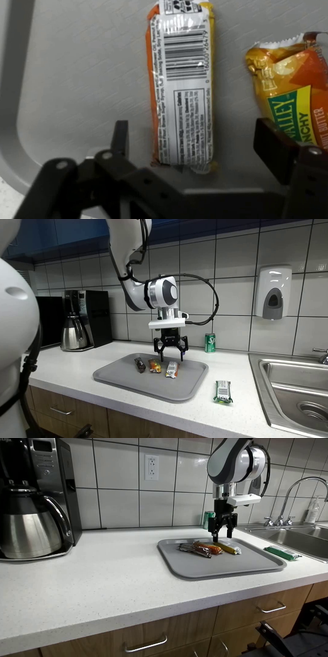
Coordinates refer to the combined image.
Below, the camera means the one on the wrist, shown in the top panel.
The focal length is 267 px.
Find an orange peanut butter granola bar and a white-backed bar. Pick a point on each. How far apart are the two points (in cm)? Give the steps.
Orange peanut butter granola bar: pixel (301, 98), depth ≈ 16.2 cm
White-backed bar: pixel (182, 90), depth ≈ 16.5 cm
Gap in the image plane ≈ 7.2 cm
Depth gap = 16.5 - 16.2 = 0.3 cm
Straight-line distance = √(gap in the image plane² + depth gap²) = √(7.2² + 0.3²) = 7.2 cm
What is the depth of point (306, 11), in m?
0.17
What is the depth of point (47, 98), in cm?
20.2
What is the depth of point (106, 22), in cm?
18.6
